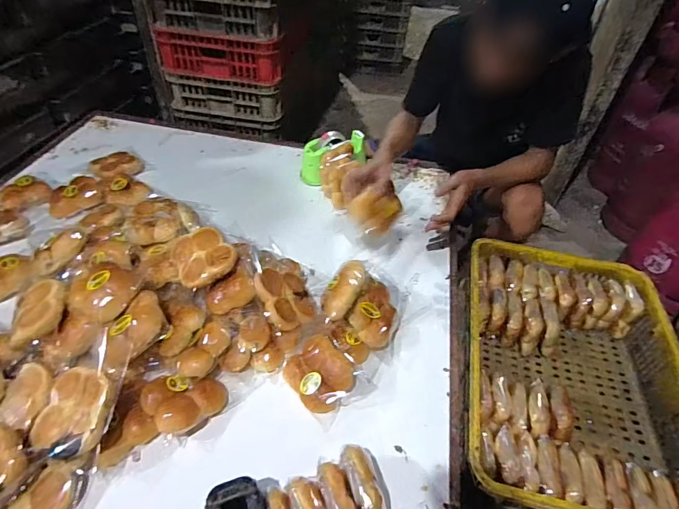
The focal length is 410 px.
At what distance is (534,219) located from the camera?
95.6 centimetres

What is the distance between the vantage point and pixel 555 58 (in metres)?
0.871

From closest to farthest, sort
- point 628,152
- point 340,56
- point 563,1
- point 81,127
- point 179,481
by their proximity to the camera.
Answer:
1. point 179,481
2. point 563,1
3. point 81,127
4. point 628,152
5. point 340,56

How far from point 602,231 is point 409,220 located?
3.168 ft

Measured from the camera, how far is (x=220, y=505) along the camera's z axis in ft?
1.681

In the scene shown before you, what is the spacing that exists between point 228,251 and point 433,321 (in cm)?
42.9

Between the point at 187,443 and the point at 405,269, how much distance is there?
1.812ft

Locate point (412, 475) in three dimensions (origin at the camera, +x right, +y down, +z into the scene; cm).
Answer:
(11.3, 34.5, 64.7)

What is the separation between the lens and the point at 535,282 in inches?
39.53

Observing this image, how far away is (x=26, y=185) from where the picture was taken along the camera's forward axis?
1045 mm

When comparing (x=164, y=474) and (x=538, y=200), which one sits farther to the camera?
(x=538, y=200)

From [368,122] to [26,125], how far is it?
1.379m

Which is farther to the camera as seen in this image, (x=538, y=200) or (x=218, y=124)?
(x=218, y=124)

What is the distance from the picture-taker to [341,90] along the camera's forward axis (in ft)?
7.562

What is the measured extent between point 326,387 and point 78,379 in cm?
38.2

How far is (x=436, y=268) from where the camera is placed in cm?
96.1

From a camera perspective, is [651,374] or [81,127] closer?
[651,374]

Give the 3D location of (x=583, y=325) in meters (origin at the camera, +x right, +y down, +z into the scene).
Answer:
(0.592, 0.172, 1.010)

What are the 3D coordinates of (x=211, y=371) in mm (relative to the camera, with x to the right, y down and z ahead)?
(-220, 202, 710)

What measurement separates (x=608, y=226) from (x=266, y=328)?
1.448 metres

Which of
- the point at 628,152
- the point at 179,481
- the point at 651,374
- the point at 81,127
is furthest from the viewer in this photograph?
the point at 628,152

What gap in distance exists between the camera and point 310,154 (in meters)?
1.145

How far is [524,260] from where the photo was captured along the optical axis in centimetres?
103.7
